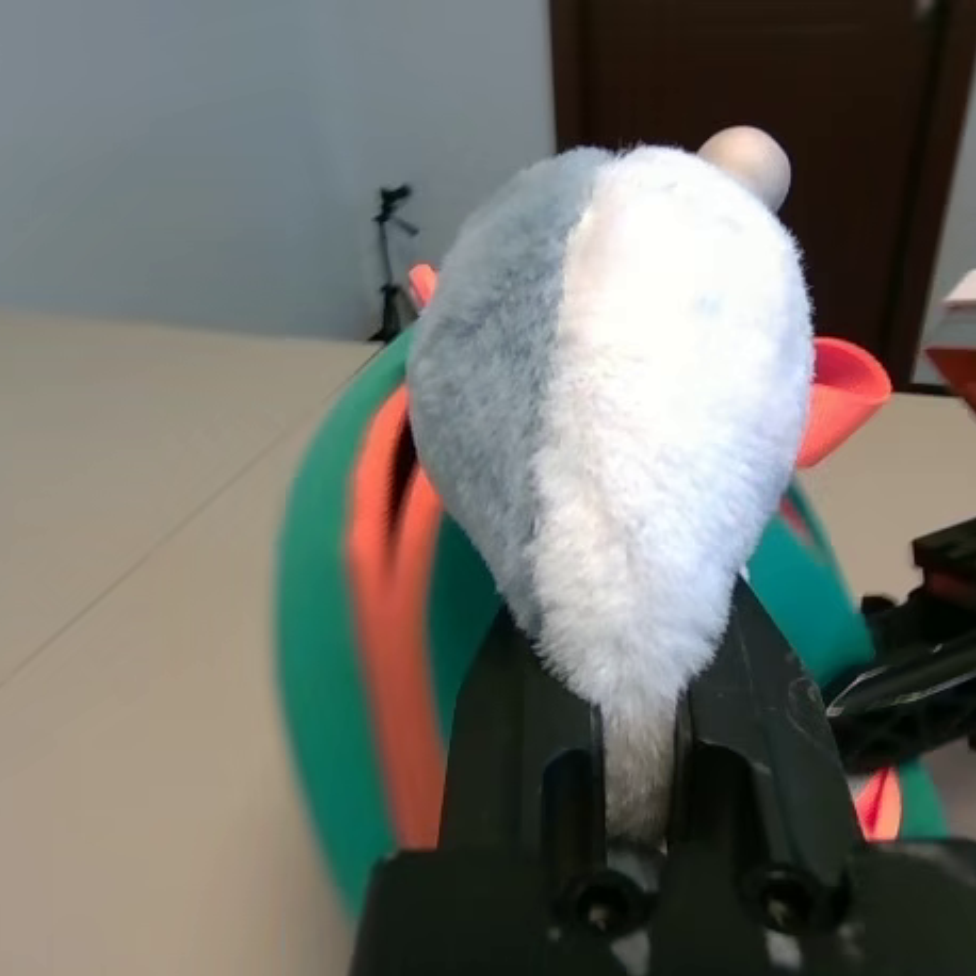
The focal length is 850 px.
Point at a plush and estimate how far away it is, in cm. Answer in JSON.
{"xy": [612, 356], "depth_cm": 8.4}
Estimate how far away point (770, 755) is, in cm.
7.6
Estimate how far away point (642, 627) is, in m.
0.09
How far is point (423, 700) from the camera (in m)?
0.17
